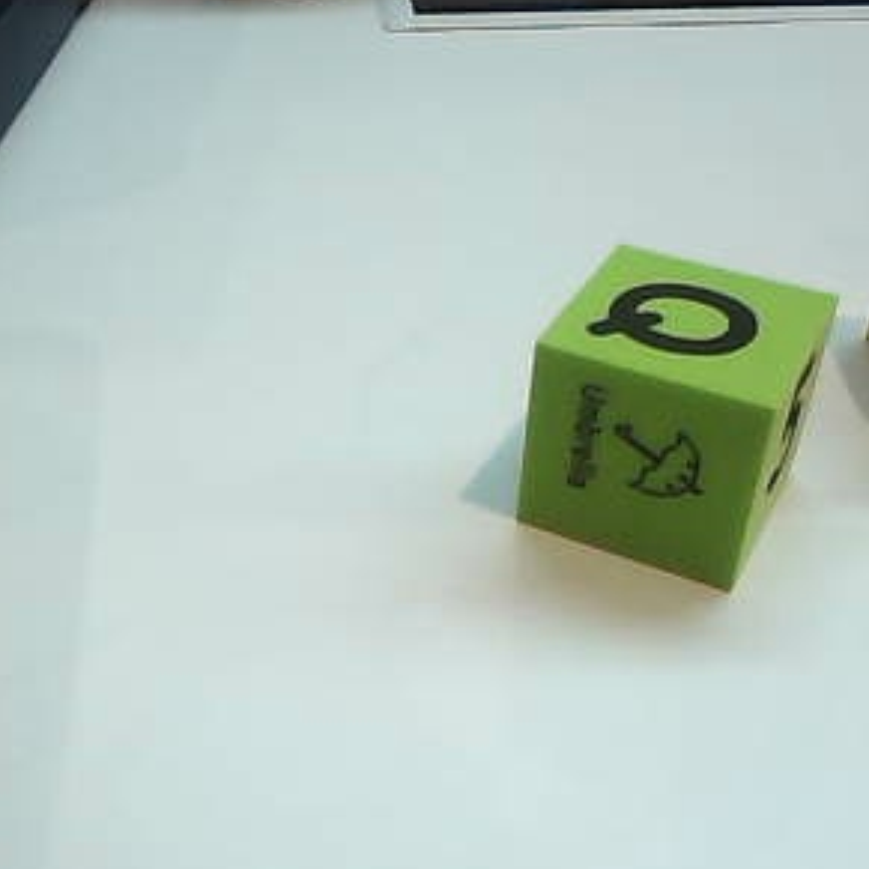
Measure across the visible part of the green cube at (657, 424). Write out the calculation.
Physical size ≈ 6.9 cm
Edges: (620, 553), (705, 263)
Apparent size = √((705 − 620)² + (553 − 263)²) = 302 px
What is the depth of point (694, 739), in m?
0.27
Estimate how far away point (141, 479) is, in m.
0.33
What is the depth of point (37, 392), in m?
0.36
